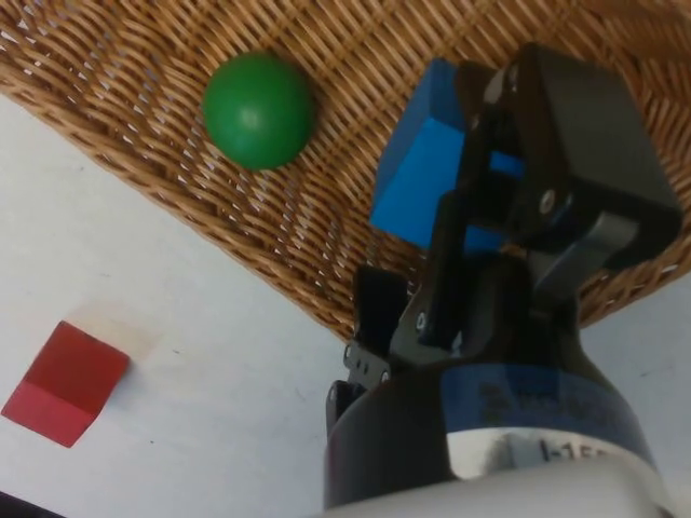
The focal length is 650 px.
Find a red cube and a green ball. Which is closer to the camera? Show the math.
Red cube: pixel (66, 387), depth ≈ 39.6 cm
Green ball: pixel (257, 107), depth ≈ 24.3 cm
Comparison: 24.3 < 39.6
Closer: green ball
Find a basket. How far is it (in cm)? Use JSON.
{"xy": [113, 72], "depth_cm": 25.6}
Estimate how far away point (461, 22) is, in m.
0.249
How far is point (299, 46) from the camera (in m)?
0.265
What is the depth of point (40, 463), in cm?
54.4
